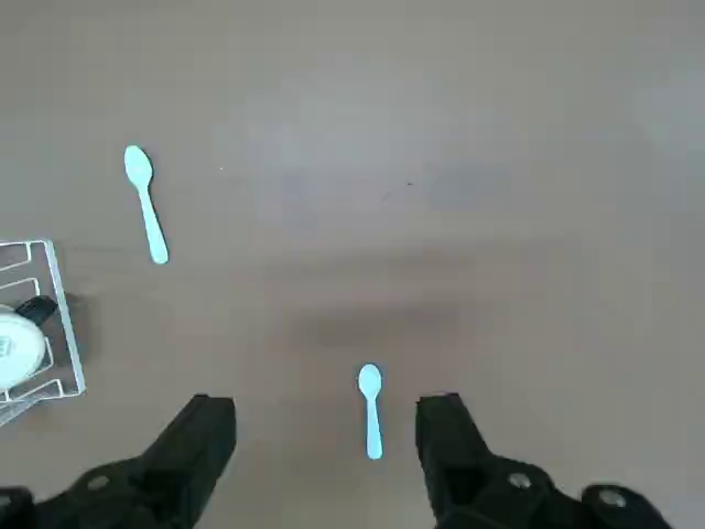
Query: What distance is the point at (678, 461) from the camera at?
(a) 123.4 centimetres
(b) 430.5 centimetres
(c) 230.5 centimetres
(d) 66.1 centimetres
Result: (d)
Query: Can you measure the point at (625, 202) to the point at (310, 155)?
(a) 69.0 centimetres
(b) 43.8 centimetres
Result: (b)
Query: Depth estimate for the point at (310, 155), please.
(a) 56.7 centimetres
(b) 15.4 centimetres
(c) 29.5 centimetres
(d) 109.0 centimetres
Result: (a)
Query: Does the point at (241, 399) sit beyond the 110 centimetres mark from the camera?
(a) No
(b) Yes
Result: (a)
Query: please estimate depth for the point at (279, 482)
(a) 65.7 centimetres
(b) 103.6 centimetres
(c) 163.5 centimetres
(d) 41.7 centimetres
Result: (a)
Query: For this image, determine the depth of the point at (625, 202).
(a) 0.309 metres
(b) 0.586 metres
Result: (b)
